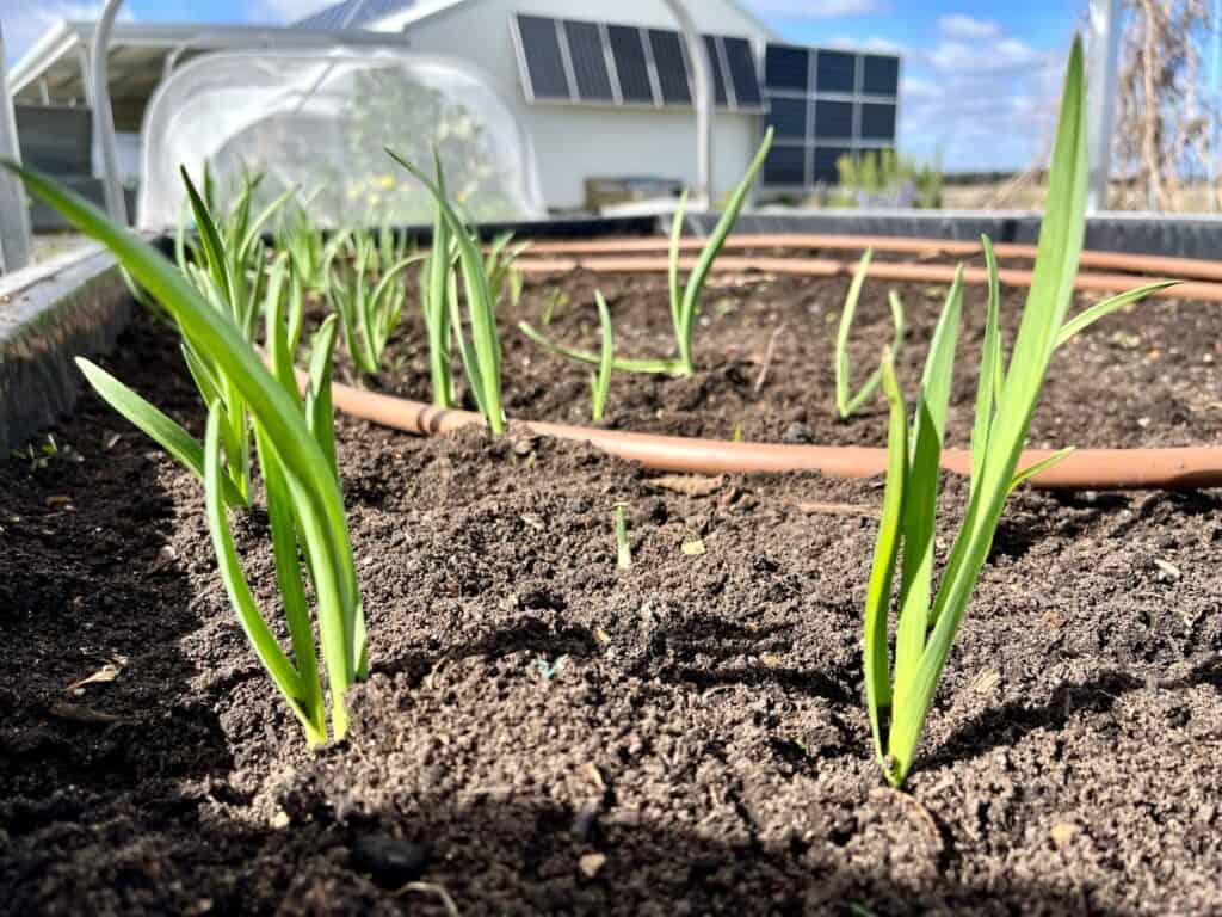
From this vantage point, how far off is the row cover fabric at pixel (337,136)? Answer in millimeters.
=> 3967 mm
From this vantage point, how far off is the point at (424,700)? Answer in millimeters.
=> 1983 mm
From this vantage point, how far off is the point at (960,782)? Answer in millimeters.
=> 1975 mm
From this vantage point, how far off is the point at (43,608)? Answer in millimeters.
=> 2094 mm
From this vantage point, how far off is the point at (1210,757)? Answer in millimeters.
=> 1992 mm
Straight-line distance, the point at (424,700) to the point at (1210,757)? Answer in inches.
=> 42.7 in
